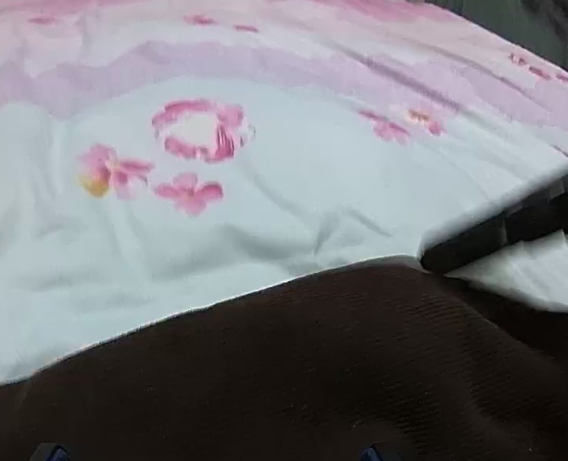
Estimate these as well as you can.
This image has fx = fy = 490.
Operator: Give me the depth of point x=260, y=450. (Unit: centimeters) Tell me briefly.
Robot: Estimated at 13.1 centimeters.
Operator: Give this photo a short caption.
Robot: Brown cloth on floral bedding
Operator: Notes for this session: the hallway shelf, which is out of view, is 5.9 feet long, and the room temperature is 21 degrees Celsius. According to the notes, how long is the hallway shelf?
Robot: The hallway shelf is 5.9 feet long.
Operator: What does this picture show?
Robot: It shows dark brown cloth in front of a white sheet with pink flowers and pink and lilac bands, with a blurry black object at the right edge.
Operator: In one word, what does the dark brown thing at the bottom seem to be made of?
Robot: Fabric
